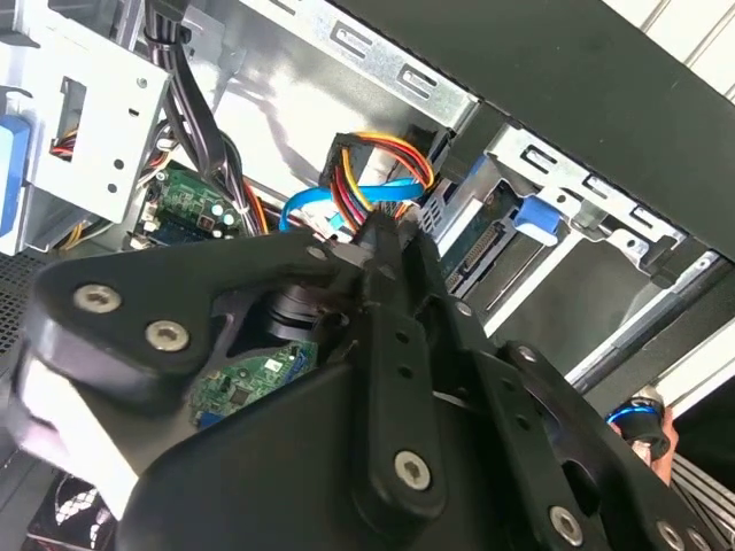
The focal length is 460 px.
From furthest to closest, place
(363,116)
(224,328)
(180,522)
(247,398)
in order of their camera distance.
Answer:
(247,398)
(363,116)
(224,328)
(180,522)

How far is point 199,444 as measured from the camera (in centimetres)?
6.1

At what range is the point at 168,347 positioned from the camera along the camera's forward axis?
0.068 metres

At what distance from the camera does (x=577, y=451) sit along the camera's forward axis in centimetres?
9.8

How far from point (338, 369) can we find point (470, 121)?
0.305ft

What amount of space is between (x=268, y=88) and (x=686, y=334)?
266mm

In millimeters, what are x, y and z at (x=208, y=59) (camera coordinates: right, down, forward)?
(-80, -109, 230)

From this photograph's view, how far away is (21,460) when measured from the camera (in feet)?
1.107

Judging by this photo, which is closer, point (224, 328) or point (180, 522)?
point (180, 522)

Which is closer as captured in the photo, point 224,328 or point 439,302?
point 224,328

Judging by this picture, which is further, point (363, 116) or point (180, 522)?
point (363, 116)

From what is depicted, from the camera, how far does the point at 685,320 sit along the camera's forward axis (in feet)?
0.565

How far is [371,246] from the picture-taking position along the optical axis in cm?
13.2

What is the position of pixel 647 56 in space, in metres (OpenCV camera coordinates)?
(0.078, -0.060, 0.125)

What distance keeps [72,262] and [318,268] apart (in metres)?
0.050

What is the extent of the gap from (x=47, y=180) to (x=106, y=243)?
0.693 ft

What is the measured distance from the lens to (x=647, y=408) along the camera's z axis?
417 mm

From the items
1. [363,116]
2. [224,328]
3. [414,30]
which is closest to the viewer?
[224,328]

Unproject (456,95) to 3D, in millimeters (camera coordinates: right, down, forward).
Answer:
(27, -53, 135)

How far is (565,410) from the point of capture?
0.103m

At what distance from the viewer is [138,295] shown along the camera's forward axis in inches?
2.89

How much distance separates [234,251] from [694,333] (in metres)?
0.177

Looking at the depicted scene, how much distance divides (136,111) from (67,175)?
37 mm
